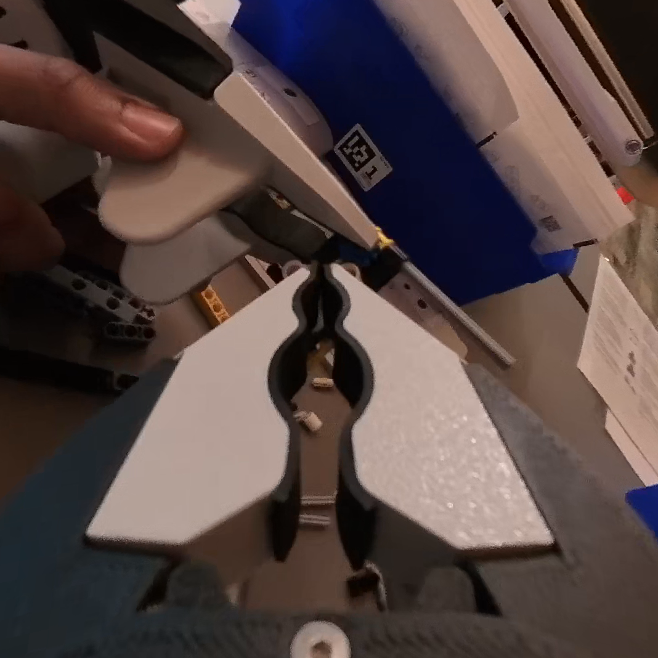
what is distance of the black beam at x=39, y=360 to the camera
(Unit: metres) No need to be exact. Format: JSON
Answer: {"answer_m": 0.19}
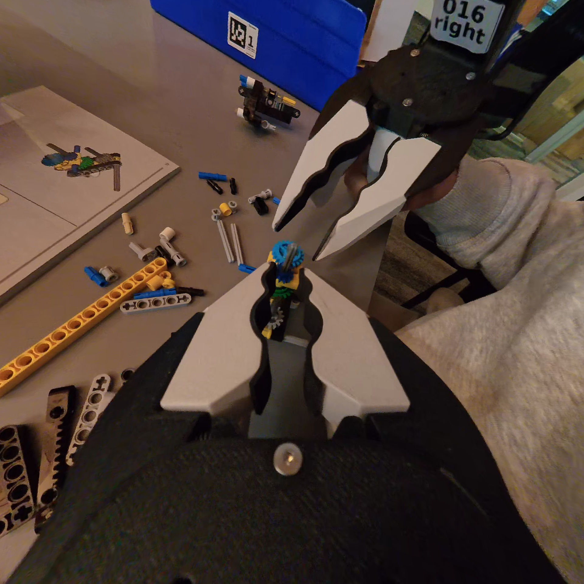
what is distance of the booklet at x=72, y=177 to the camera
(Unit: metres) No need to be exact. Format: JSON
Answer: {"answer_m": 0.17}
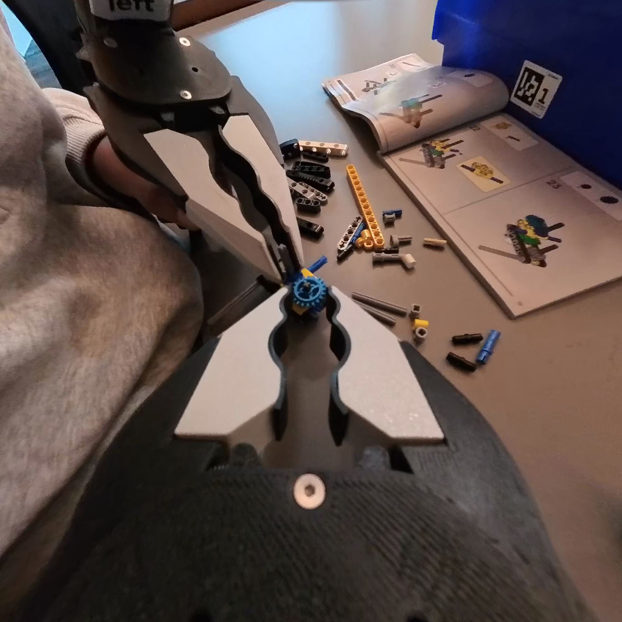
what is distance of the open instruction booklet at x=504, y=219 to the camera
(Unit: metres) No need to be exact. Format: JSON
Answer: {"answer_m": 0.20}
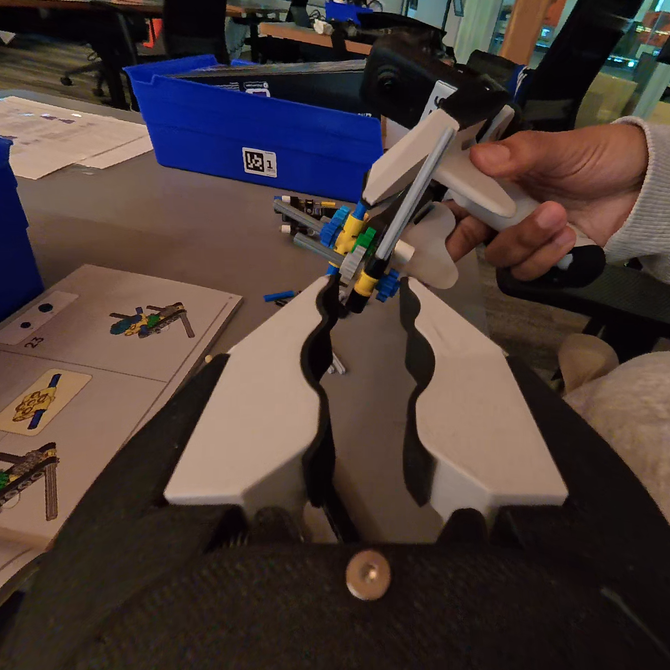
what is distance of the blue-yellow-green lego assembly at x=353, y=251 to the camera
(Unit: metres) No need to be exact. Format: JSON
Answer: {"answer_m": 0.15}
